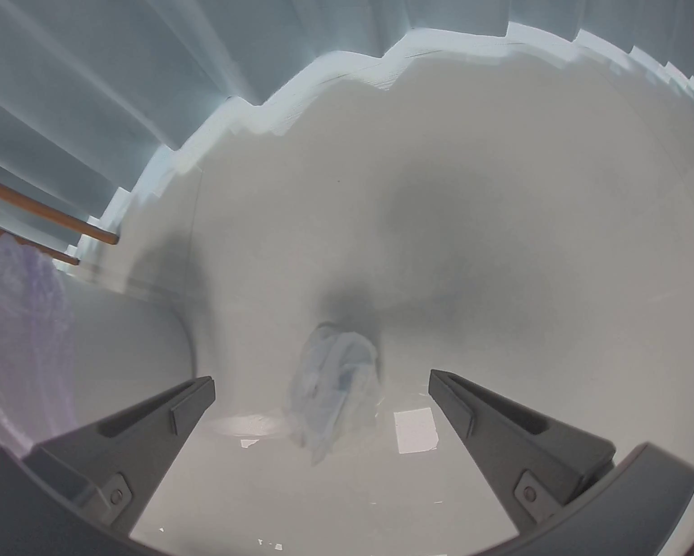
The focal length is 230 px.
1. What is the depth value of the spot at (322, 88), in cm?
34.4 cm
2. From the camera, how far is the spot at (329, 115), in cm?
31.5 cm
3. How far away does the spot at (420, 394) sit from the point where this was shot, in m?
0.195 m
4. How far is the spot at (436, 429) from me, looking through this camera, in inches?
7.2 in
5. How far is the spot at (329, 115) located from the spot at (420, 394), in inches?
15.2 in
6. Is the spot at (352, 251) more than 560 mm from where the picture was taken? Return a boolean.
False
